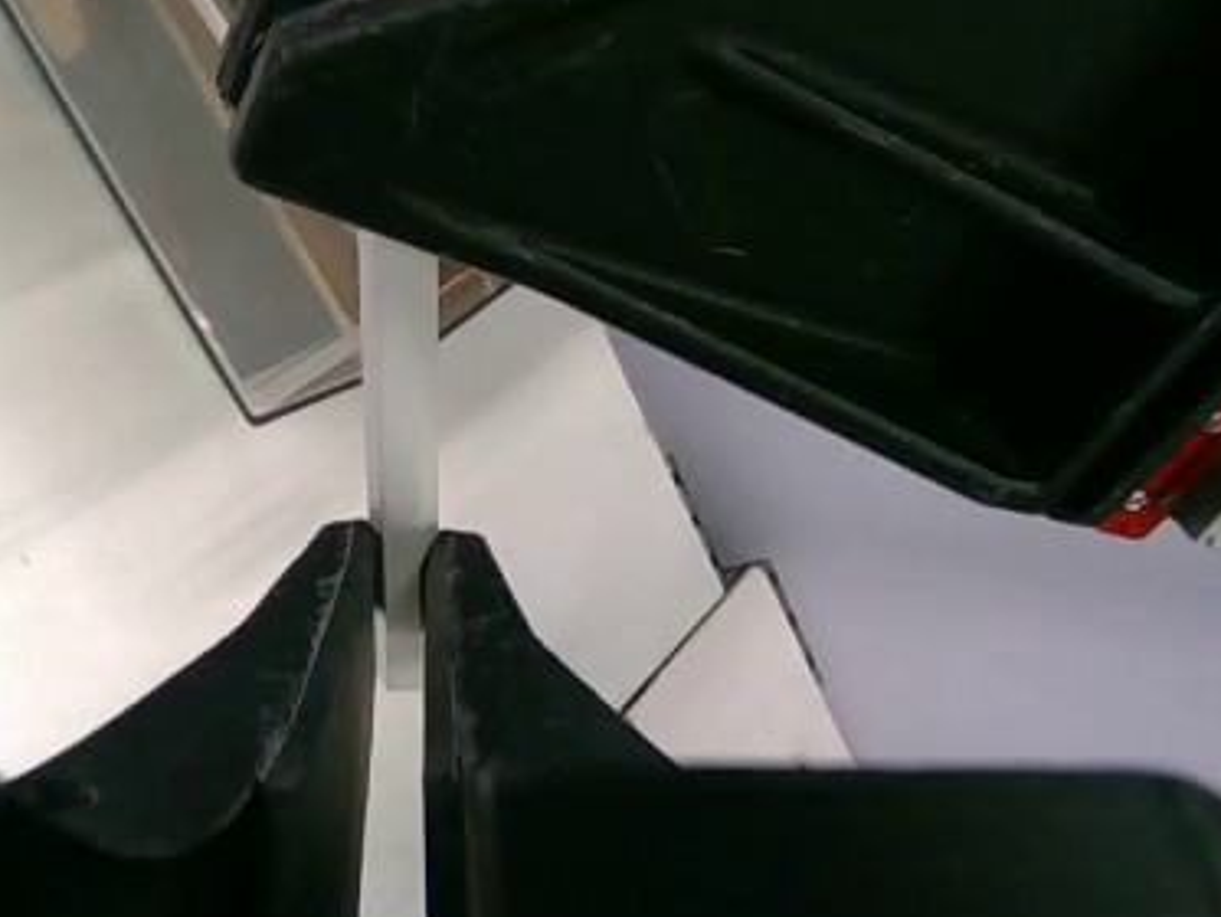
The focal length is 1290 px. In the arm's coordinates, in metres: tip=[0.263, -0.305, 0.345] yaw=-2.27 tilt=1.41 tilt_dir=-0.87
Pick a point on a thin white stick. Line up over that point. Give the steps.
Thin white stick: at (404, 496)
Spot straight below the gripper: (405, 555)
Gap right in the picture: about -0.008 m
Gap up in the picture: about 0.004 m
Picture right, in the arm's axes = (cos(yaw), sin(yaw)) = (cos(-2.27), sin(-2.27)) = (-0.644, -0.765)
Picture up, in the arm's axes = (-sin(yaw), cos(yaw)) = (0.765, -0.644)
Move = gap right * picture right + gap up * picture up = -0.008 * (-0.644, -0.765) + 0.004 * (0.765, -0.644) = (0.008, 0.004) m
New position = tip + move = (0.263, -0.305) + (0.008, 0.004) = (0.271, -0.301) m
Length of the move = sqrt(0.008^2 + 0.004^2) = 0.009 m
Already lined up (within 0.02 m)? 0.009 < 0.02, so yes
